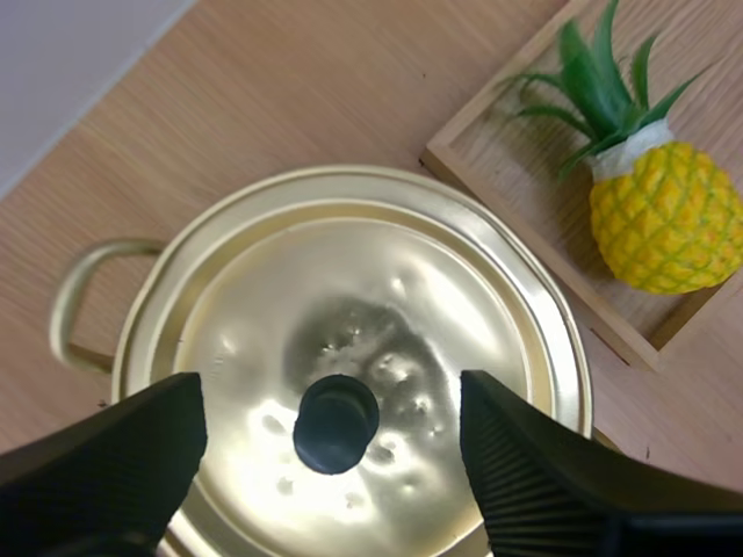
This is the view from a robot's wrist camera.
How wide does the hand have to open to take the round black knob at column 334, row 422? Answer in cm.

approximately 2.4 cm

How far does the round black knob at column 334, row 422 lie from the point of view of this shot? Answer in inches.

approximately 5.3 in

